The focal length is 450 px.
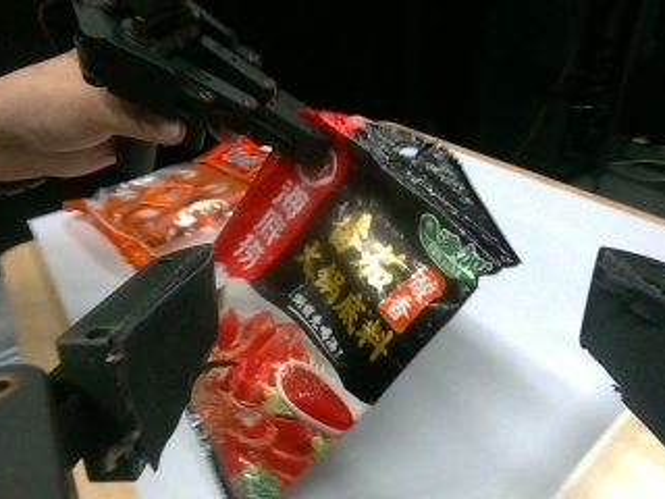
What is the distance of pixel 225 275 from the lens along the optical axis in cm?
28.4

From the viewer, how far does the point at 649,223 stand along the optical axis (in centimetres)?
44.1

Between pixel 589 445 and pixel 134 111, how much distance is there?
32.2cm

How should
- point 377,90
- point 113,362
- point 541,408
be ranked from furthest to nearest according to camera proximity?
point 377,90 > point 541,408 > point 113,362

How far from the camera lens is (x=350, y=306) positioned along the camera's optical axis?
0.745ft

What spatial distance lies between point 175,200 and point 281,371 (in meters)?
0.339

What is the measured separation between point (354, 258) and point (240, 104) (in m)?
0.097

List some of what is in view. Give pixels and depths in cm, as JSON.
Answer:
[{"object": "tilted packet", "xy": [362, 273], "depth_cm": 22.6}]

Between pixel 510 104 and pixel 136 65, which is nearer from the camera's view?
pixel 136 65

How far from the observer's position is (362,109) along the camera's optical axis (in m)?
1.671

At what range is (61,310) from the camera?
42.3cm

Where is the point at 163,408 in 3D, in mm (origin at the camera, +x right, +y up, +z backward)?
(-28, -26, -75)

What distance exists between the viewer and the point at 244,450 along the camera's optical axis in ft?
0.779

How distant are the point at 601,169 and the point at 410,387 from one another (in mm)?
1770

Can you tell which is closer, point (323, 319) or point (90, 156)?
point (323, 319)

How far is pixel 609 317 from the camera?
84 millimetres

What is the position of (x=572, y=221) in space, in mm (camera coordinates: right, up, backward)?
(250, 29, -456)

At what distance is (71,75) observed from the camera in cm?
24.4
